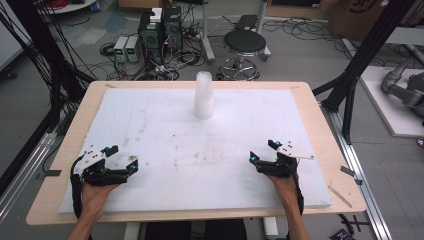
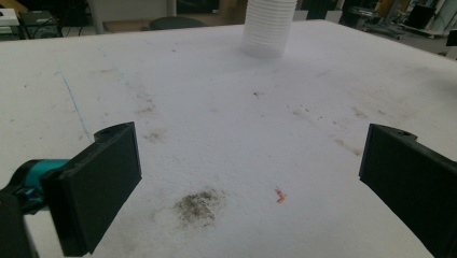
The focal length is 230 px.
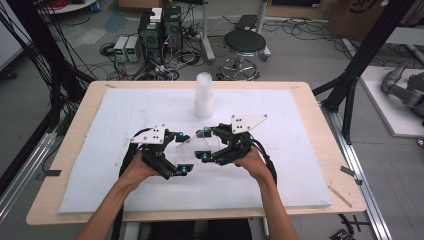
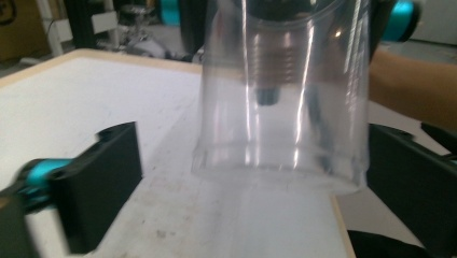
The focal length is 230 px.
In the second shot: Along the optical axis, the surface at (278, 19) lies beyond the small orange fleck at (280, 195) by 17 centimetres.
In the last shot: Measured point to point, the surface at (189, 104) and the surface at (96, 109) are 14 centimetres apart.
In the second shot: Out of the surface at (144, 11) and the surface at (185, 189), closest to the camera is the surface at (185, 189).
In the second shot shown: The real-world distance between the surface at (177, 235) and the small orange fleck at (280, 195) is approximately 7 centimetres.
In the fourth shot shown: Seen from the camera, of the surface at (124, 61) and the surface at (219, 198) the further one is the surface at (124, 61).
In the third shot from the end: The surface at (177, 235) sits 13 centimetres from the camera.
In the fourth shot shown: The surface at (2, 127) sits 30 centimetres from the camera.
